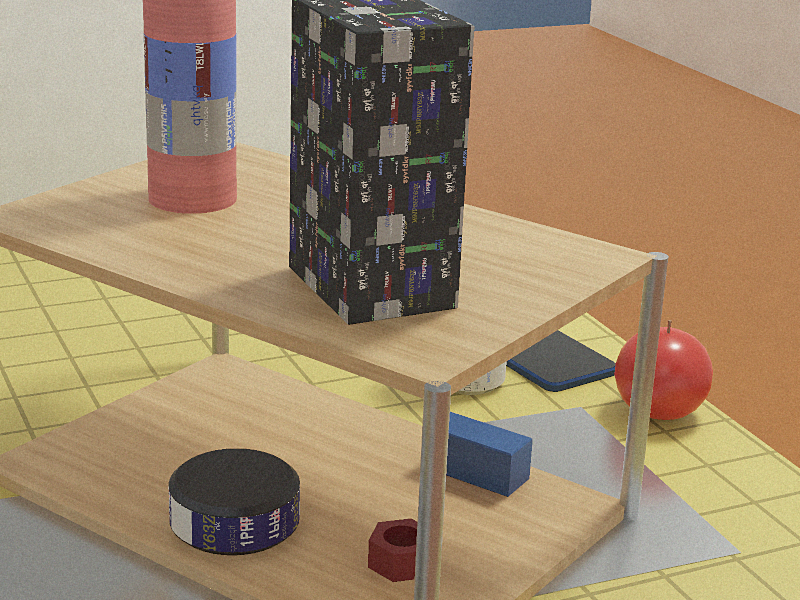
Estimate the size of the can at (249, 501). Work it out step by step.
Physical size ≈ 8.3 cm
Endpoints: (169, 501), (299, 501)
Size in the image = 299 - 169 = 130 px
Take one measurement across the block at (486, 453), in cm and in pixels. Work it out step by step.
Physical size ≈ 4.2 cm
Endpoints: (476, 485), (495, 427)
Size in the image = sqrt((495 - 476)^2 + (485 - 427)^2) = 61 px
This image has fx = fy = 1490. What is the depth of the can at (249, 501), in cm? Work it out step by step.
Distance from the camera = focal length * physical size / size in the image = 1490 * 8.3 / 130 = 95.1 cm
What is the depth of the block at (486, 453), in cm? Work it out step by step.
Distance from the camera = focal length * physical size / size in the image = 1490 * 4.2 / 61 = 102.6 cm
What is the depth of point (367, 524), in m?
0.99
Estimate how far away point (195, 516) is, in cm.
93.6
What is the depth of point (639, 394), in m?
0.98
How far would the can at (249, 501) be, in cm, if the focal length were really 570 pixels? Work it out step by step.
Distance from the camera = focal length * physical size / size in the image = 570 * 8.3 / 130 = 36.4 cm
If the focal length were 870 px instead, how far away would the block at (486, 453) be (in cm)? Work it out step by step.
Distance from the camera = focal length * physical size / size in the image = 870 * 4.2 / 61 = 59.9 cm
